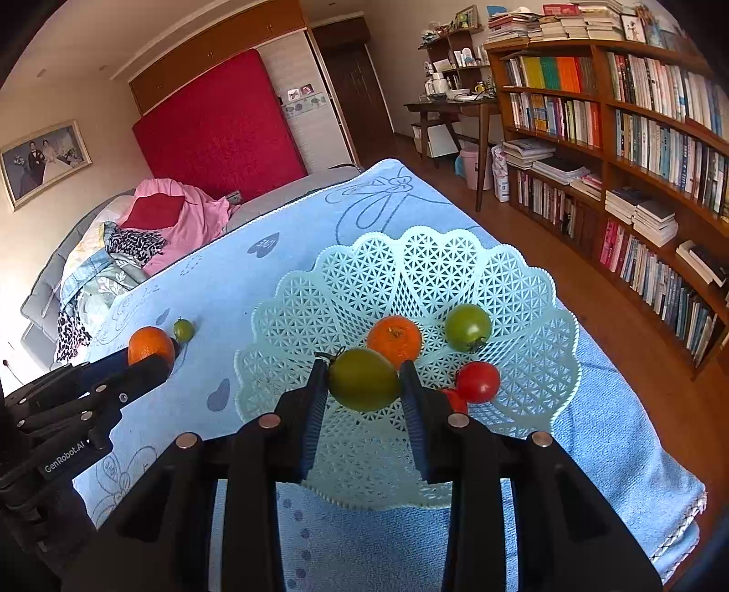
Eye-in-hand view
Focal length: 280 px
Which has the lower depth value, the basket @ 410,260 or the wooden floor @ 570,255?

The basket, I think.

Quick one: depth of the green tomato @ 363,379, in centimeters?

10.9 centimeters or so.

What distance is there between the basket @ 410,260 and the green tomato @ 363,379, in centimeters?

approx 15.7 centimeters

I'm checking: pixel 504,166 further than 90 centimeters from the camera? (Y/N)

Y

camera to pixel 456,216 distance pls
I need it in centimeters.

Somewhere near 34.1 centimeters.

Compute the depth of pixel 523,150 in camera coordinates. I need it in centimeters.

Somewhere near 125.3 centimeters.

